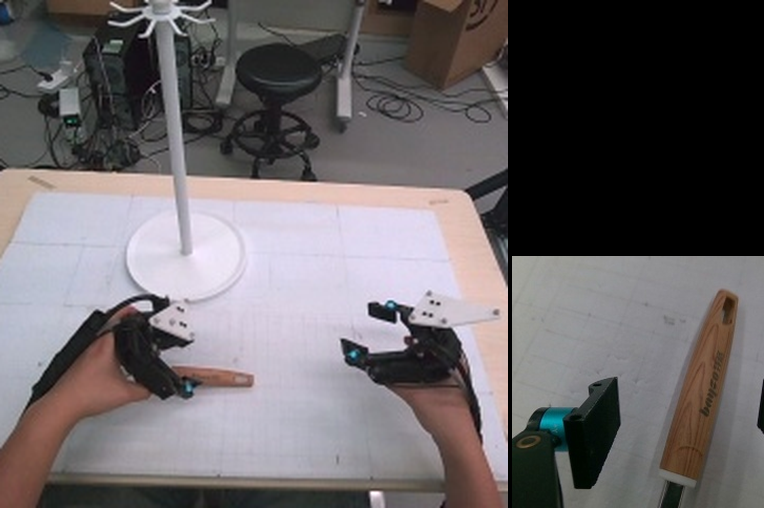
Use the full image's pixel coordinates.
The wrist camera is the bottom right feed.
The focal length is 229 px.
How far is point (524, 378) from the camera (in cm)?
14.7
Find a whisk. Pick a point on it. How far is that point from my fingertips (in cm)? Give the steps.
Where the fingertips would meet: at (687, 397), depth ≈ 11.4 cm
Whisk: at (704, 386), depth ≈ 12.3 cm
Ahead = object depth - fingertip depth = 12.3 - 11.4 = 0.9 cm
Right of the fingertips ≈ 1.0 cm
Down from the fingertips ≈ -0.5 cm
Distance = √(ahead² + right² + down²) = √(0.9² + 1.0² + (-0.5)²) = 1.4 cm
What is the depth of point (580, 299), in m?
0.16
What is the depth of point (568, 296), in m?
0.17
